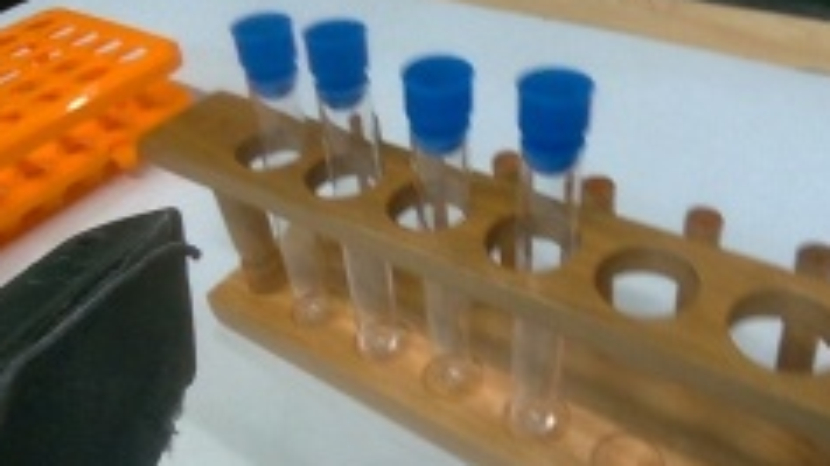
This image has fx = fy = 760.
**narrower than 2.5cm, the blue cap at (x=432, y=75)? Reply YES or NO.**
YES

